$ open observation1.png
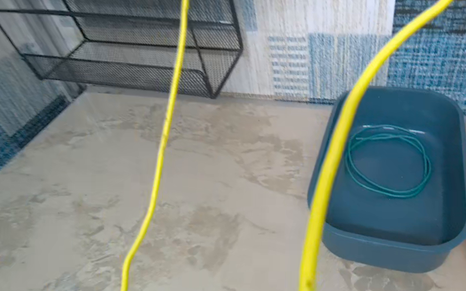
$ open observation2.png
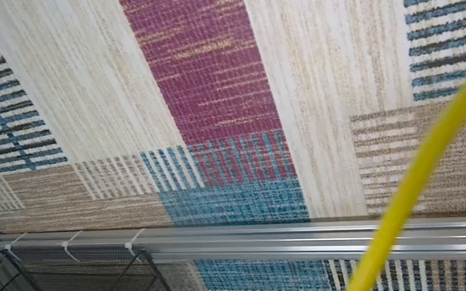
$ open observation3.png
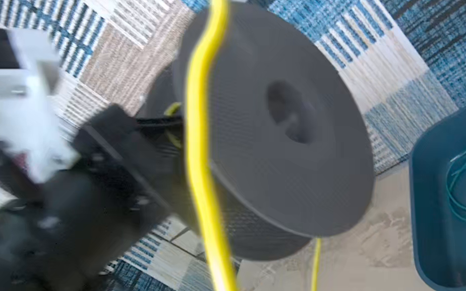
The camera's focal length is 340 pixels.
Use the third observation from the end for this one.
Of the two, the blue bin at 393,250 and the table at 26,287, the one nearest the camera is the blue bin.
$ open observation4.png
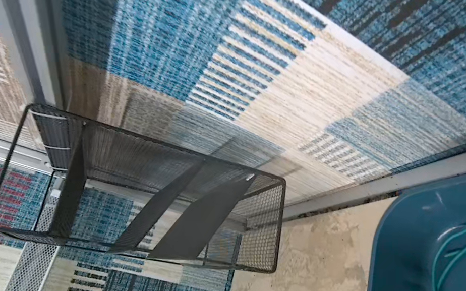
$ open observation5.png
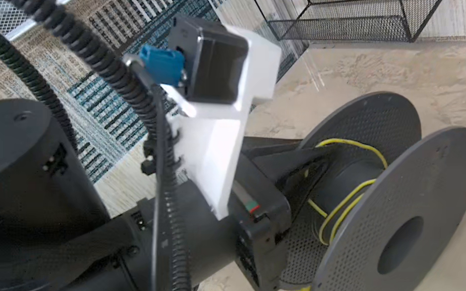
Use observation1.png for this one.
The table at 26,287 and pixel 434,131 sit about 55 centimetres from each other.
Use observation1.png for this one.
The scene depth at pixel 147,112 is 66 centimetres.
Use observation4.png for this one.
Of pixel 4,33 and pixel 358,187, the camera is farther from pixel 358,187.
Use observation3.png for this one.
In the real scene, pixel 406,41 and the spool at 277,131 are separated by 34 centimetres, point to point.
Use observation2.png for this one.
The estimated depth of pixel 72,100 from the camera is 49 centimetres.
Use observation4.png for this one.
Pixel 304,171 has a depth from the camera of 50 centimetres.
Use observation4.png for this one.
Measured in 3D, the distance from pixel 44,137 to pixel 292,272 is 39 centimetres.
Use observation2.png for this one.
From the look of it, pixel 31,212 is 65 centimetres from the camera.
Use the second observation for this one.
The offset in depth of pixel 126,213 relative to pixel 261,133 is 16 centimetres.
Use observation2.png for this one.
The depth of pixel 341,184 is 38 centimetres.
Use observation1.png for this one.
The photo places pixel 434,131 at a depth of 44 centimetres.
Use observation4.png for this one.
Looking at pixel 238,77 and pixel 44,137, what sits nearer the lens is pixel 238,77.
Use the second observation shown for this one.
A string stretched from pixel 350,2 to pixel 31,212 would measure 61 centimetres.
